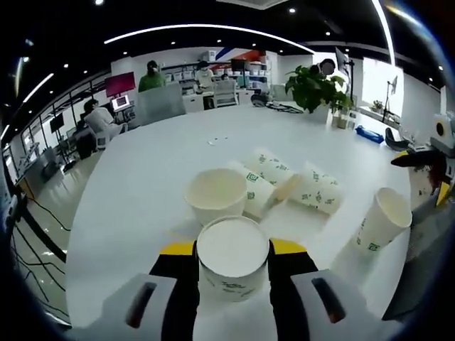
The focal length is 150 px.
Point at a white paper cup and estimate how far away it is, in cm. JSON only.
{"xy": [215, 195], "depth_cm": 16.3}
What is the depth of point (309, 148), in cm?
41.8
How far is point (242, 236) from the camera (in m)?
0.098
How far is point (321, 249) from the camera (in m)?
0.162
